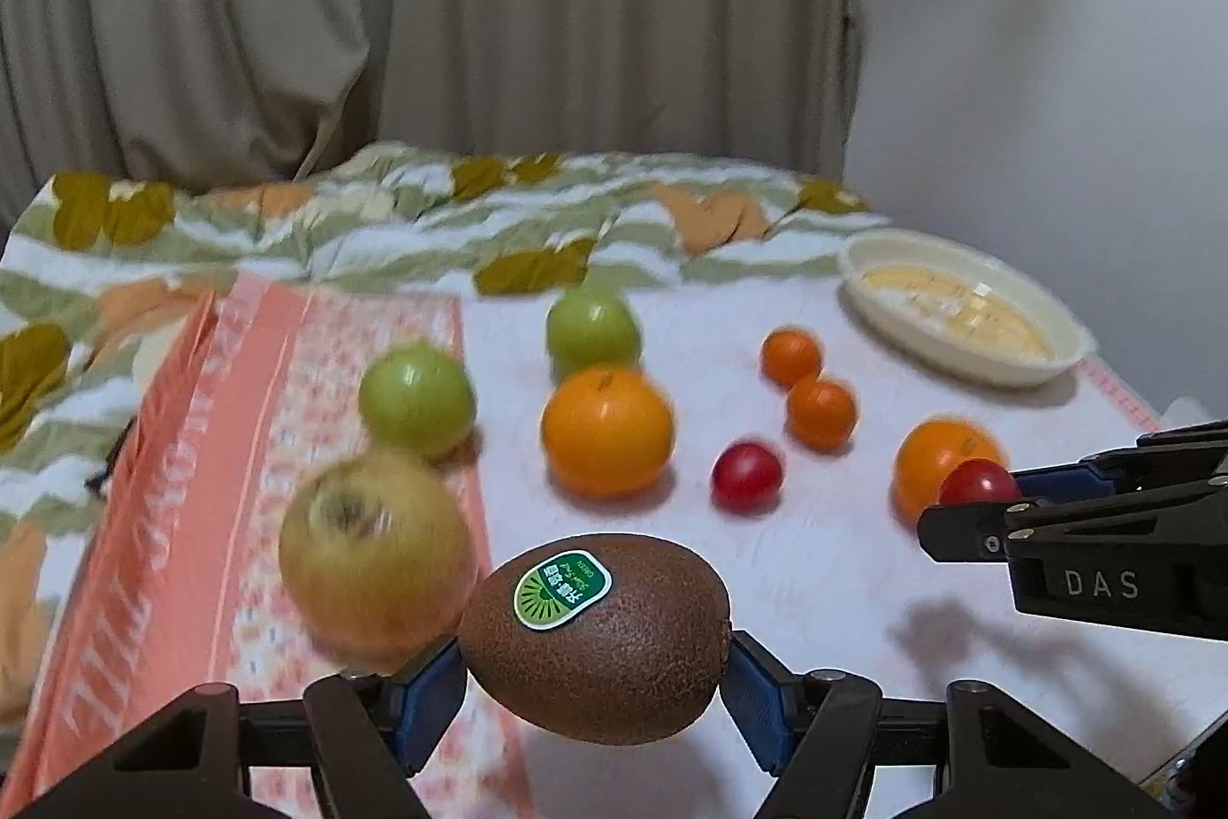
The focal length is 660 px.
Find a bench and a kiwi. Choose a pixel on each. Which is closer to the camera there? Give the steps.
Bench: pixel (842, 580), depth ≈ 25.9 cm
Kiwi: pixel (595, 638), depth ≈ 12.6 cm
Compare the depths: 12.6 < 25.9
Closer: kiwi
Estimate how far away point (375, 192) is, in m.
1.026
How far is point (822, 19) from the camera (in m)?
1.174
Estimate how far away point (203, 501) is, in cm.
28.1
